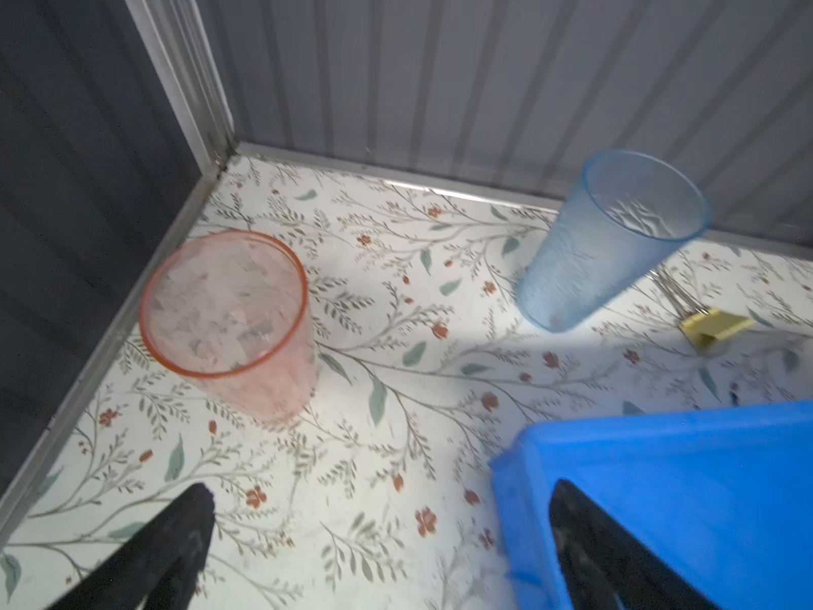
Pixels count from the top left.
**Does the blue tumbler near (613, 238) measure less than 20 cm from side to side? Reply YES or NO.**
YES

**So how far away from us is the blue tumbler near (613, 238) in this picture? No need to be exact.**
~23 cm

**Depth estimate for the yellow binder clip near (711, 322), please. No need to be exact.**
~34 cm

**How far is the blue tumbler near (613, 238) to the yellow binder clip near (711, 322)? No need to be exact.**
~22 cm

